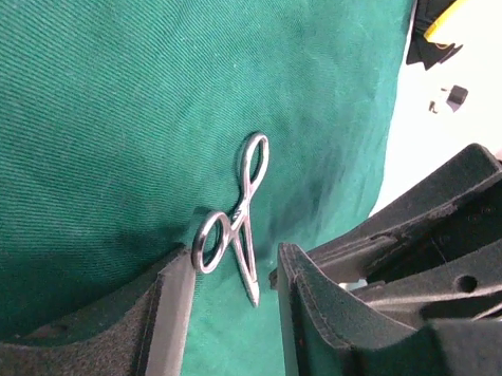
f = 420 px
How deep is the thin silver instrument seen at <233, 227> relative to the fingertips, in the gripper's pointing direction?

It's 1.9 centimetres.

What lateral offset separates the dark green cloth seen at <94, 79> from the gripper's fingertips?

For the dark green cloth seen at <94, 79>: 2.6 centimetres left.

